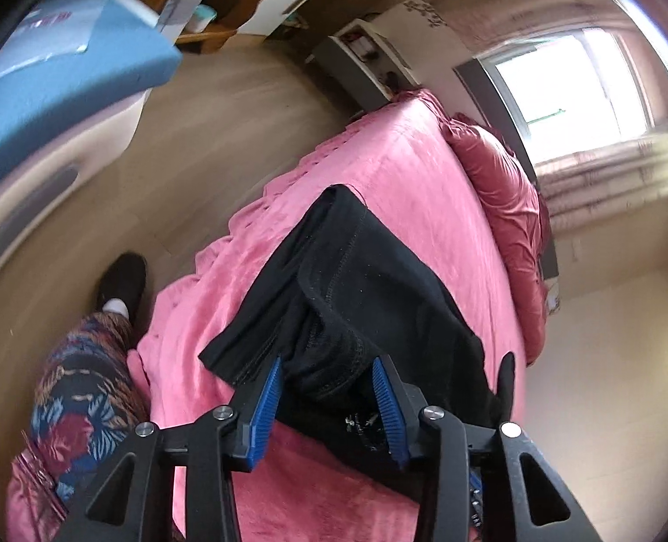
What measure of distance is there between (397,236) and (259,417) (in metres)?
0.308

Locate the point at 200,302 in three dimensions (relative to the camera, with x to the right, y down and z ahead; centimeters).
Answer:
(-10.8, 2.5, 19.7)

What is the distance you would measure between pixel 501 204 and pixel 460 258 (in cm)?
75.1

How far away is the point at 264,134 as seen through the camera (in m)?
0.882

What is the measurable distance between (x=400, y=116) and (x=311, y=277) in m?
0.649

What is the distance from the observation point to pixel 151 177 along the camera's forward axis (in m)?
0.551

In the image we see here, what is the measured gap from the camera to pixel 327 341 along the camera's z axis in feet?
0.484

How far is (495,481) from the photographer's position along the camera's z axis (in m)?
0.046

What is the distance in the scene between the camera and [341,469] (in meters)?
0.175

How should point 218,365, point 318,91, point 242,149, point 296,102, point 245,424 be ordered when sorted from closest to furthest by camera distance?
point 245,424 < point 218,365 < point 242,149 < point 296,102 < point 318,91

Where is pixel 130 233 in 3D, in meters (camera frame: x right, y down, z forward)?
(-0.469, -0.096, 0.490)

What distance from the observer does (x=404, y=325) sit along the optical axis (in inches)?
9.16

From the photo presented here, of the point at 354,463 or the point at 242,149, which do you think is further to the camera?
the point at 242,149

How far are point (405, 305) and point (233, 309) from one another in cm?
14.9

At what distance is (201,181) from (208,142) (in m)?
0.153

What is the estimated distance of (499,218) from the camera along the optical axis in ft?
3.449

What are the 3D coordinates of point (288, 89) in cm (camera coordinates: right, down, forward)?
(-21.1, -88.5, 107.4)

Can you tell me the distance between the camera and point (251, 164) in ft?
2.636

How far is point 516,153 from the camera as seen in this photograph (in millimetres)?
1374

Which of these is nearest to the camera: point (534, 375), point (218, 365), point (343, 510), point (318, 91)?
point (218, 365)

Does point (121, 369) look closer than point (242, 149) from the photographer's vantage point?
Yes

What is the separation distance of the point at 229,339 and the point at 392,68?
178.3 centimetres

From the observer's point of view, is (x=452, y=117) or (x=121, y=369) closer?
(x=121, y=369)
